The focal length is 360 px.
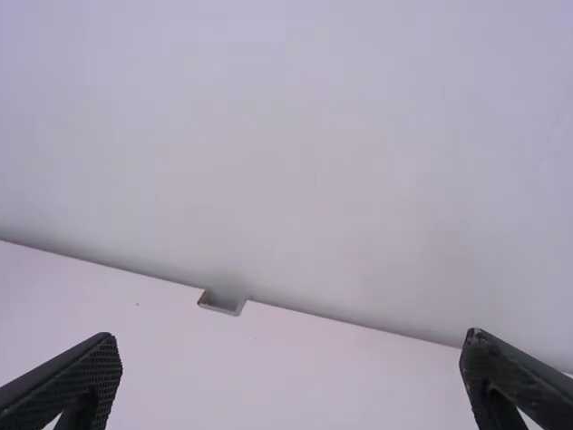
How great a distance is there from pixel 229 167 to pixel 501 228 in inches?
11.79

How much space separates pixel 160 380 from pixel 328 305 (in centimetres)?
23.2

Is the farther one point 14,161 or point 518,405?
point 14,161

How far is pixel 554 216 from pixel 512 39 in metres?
0.171

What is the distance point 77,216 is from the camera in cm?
55.0

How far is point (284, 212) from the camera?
43.0 cm

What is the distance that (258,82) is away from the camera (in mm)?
354

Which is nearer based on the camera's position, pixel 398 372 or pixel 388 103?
pixel 388 103

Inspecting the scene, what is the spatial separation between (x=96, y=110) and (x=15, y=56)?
111mm

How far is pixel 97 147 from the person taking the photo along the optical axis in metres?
0.462

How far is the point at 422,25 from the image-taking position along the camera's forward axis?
0.291 m

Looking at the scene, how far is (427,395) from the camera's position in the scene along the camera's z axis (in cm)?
39.7

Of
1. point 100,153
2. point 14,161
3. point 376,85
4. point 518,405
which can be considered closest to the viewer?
point 518,405

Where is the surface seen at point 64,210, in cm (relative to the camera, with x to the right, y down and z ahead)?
(-34.7, -0.8, 55.2)

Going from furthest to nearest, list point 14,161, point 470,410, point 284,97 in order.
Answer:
point 14,161, point 470,410, point 284,97

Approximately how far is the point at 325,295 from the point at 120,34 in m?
0.392

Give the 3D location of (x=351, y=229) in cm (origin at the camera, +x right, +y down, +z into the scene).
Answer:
(7.5, 1.8, 41.5)

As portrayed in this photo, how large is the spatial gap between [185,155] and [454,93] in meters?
0.295

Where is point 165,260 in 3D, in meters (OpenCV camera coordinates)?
(-0.186, 0.070, 0.545)

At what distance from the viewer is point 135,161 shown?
1.493 feet

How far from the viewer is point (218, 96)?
0.374 metres

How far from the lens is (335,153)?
1.213ft
